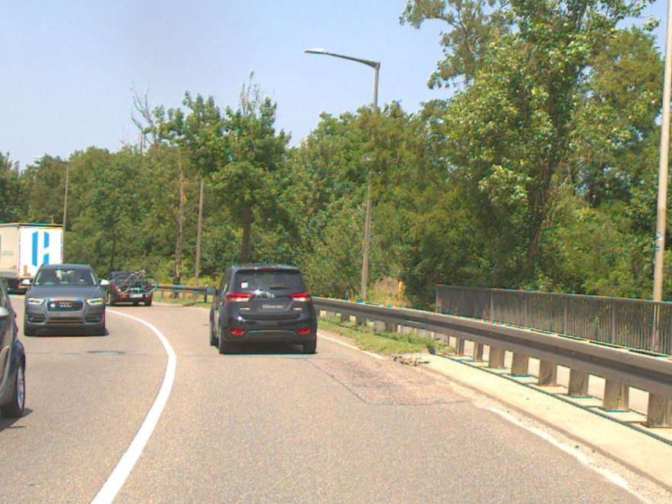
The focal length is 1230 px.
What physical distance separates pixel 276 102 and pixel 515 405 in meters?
34.9

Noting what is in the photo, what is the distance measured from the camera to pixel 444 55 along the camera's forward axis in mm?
36234

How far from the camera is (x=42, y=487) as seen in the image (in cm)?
840

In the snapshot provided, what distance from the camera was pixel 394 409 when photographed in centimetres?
1314

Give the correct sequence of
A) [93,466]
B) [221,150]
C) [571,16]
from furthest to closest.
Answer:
[221,150] → [571,16] → [93,466]

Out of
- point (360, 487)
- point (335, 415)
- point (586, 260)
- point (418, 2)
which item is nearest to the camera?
point (360, 487)

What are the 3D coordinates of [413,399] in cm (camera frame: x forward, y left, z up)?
(1424, -90, -164)

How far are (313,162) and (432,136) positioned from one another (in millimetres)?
27666

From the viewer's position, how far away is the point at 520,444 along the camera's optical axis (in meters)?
10.5

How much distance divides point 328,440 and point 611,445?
96.0 inches

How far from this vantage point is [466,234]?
3292cm

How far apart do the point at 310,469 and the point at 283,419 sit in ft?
10.2

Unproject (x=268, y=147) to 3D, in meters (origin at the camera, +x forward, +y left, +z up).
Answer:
(48.29, 2.63, 3.91)

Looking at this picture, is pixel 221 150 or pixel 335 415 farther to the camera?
pixel 221 150

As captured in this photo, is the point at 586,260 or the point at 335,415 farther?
the point at 586,260

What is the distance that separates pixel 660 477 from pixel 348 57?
1408 inches

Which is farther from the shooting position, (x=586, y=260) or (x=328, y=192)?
(x=328, y=192)

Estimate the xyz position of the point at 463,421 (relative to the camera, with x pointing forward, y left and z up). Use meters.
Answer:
(12.17, -1.27, -1.61)

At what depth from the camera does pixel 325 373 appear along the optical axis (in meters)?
17.7

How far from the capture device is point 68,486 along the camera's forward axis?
8500 millimetres

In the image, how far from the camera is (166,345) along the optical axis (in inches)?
972

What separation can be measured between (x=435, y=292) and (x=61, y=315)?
12.2m

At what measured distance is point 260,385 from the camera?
51.7ft
